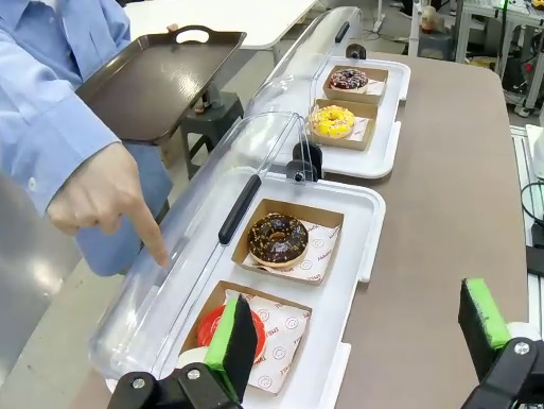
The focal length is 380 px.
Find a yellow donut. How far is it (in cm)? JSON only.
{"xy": [333, 122], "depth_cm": 76.6}
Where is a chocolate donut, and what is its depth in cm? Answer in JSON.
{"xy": [278, 237], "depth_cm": 57.7}
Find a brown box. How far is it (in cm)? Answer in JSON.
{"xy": [375, 74], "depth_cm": 95.2}
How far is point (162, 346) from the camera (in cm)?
31.1
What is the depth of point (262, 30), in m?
1.278
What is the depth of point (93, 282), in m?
1.502
